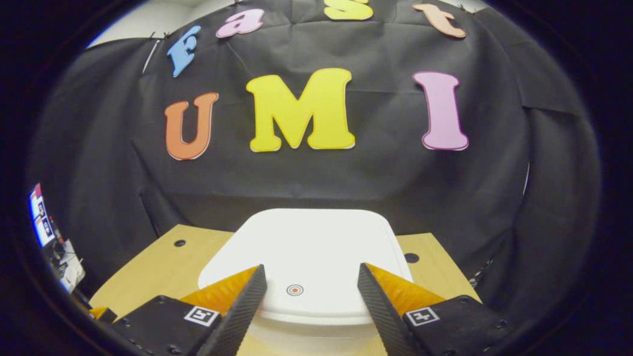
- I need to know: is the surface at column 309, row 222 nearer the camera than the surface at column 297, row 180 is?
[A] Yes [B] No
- [A]
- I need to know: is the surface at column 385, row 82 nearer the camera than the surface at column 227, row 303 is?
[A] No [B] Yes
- [A]
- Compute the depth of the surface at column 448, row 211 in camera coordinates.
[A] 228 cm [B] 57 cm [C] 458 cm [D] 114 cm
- [B]
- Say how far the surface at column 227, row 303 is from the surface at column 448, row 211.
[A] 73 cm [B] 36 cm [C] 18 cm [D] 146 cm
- [A]
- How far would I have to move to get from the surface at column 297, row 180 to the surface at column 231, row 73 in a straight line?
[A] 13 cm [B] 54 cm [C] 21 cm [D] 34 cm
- [B]
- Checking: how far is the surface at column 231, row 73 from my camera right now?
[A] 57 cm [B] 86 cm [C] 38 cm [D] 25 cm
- [A]
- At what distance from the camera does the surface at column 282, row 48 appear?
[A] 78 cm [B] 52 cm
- [B]
